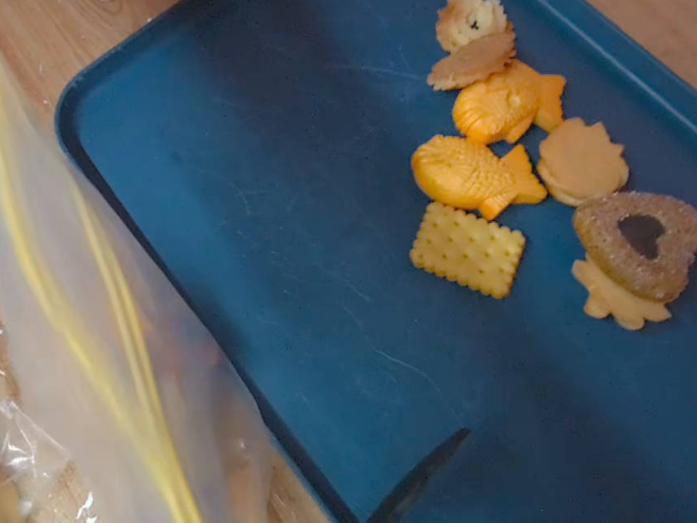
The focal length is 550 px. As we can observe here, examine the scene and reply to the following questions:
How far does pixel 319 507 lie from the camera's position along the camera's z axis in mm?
229

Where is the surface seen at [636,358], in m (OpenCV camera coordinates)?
(0.127, 0.044, 0.285)

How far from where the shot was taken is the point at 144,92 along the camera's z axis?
1.015ft

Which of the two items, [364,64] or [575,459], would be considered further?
[364,64]

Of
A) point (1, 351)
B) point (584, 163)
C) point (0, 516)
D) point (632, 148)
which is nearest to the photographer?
point (0, 516)

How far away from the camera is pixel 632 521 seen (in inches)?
10.02

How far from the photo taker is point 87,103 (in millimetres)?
302

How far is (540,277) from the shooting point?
294 mm

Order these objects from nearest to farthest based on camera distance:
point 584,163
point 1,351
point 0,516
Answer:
point 0,516
point 1,351
point 584,163

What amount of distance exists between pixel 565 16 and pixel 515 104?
0.079 metres

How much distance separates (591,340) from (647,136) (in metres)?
0.114

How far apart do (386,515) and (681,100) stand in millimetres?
259

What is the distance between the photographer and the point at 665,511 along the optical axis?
0.848 feet

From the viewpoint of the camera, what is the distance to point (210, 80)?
31.7 centimetres

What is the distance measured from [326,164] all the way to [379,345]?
9.6cm

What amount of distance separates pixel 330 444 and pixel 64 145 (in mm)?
204

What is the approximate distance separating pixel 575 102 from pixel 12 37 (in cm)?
32.5

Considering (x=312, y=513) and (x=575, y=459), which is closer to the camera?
(x=312, y=513)

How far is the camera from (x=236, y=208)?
28.7 cm

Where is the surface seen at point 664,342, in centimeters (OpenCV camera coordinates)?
(14.1, 3.8, 29.0)

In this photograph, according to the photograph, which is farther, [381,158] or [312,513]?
[381,158]

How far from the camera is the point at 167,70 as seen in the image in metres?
0.316

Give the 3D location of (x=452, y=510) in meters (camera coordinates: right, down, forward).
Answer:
(0.043, 0.102, 0.244)
